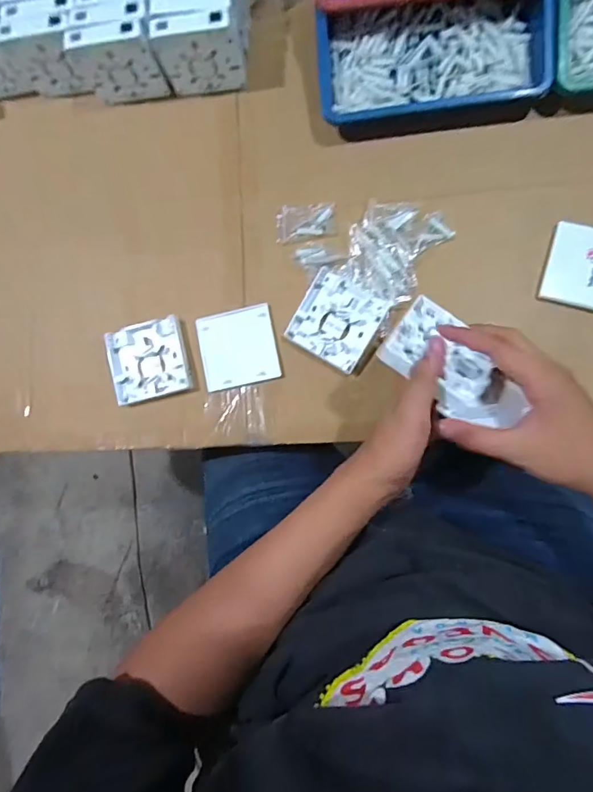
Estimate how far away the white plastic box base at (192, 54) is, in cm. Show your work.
Endpoints: (148, 39), (248, 39)
Real size ≈ 11.1 cm
Apparent size = 248 - 148 = 100 px
Focal length ≈ 460 px
Depth = focal length × real size / apparent size = 460 × 11.1 / 100 = 51.1 cm
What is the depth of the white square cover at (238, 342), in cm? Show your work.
Endpoints: (231, 310), (245, 386)
Real size ≈ 8.8 cm
Apparent size = √((245 - 231)² + (386 - 310)²) = 77 px
Depth = focal length × real size / apparent size = 460 × 8.8 / 77 = 52.6 cm
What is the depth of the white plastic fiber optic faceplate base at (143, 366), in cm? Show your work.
Endpoints: (109, 371), (187, 352)
Real size ≈ 9.2 cm
Apparent size = √((187 - 109)² + (371 - 352)²) = 80 px
Depth = focal length × real size / apparent size = 460 × 9.2 / 80 = 52.9 cm
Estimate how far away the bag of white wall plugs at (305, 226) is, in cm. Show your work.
Endpoints: (275, 223), (333, 219)
Real size ≈ 6.6 cm
Apparent size = √((333 - 275)² + (223 - 219)²) = 58 px
Depth = focal length × real size / apparent size = 460 × 6.6 / 58 = 52.3 cm
